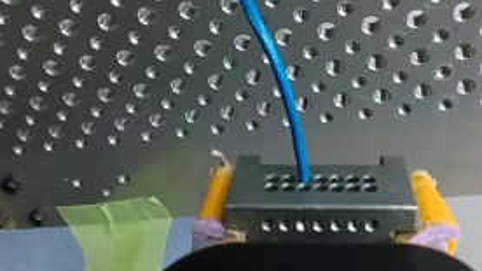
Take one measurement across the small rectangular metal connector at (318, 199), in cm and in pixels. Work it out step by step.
Physical span ≈ 4.3 cm
Edges: (229, 198), (414, 201)
Apparent span = √((414 - 229)² + (201 - 198)²) = 185 px
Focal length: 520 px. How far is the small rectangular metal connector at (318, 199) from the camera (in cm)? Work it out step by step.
Depth = focal length × physical span / apparent span = 520 × 4.3 / 185 = 12.1 cm
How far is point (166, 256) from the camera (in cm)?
34.1
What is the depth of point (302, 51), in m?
0.247
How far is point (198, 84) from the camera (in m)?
0.264
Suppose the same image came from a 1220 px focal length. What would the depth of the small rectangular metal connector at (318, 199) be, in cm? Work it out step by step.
Depth = focal length × physical span / apparent span = 1220 × 4.3 / 185 = 28.4 cm
